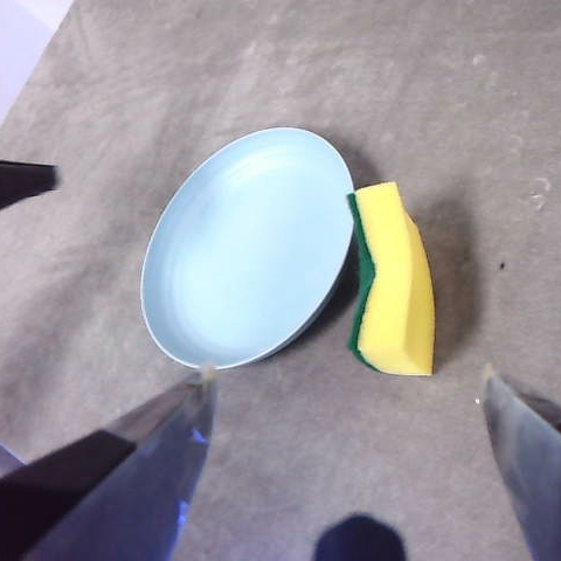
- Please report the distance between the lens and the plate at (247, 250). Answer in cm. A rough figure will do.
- 43 centimeters
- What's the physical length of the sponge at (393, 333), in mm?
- 110 millimeters
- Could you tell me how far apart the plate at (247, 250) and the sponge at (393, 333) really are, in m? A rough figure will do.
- 0.20 meters
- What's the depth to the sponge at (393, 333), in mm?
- 270 millimeters
